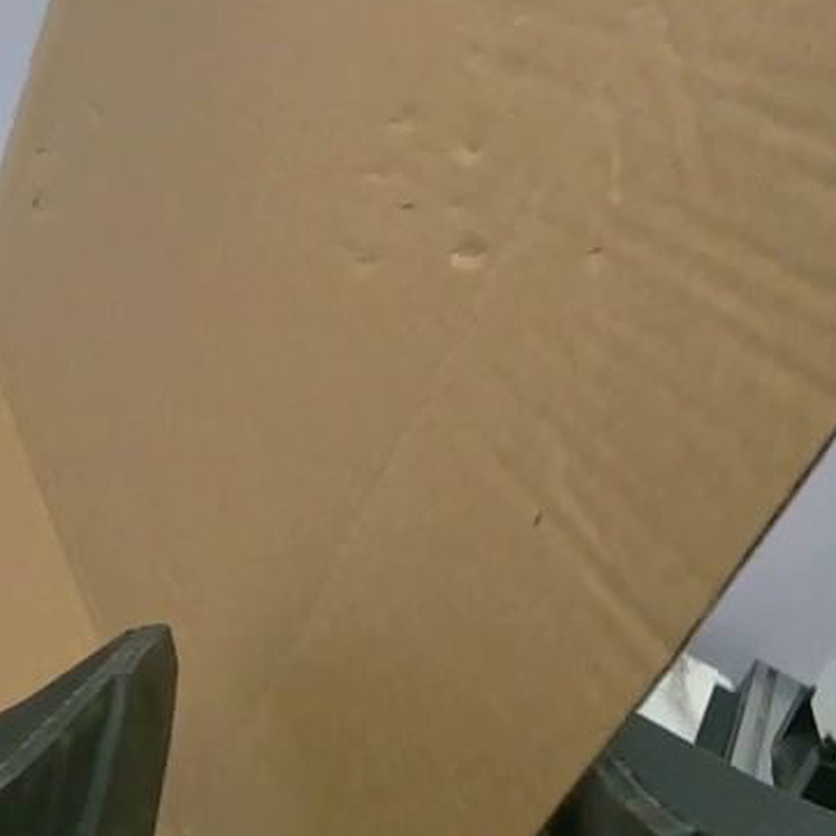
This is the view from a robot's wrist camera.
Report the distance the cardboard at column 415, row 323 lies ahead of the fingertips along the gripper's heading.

Along the gripper's pointing direction, the cardboard at column 415, row 323 lies ahead of the fingertips by 2.1 cm.

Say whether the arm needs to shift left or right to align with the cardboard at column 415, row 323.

In the photo, the cardboard at column 415, row 323 is found to the right of the gripper.

